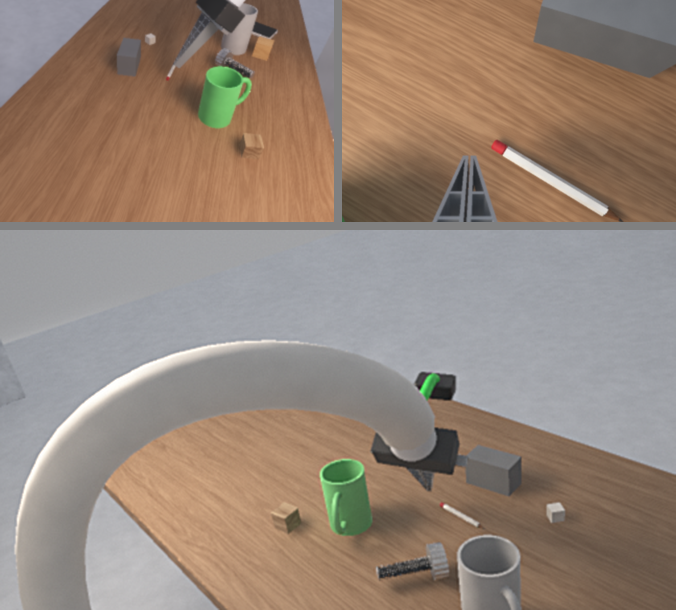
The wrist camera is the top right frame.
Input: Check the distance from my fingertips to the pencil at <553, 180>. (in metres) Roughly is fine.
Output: 0.06 m
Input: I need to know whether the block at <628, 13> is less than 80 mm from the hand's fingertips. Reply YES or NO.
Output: NO
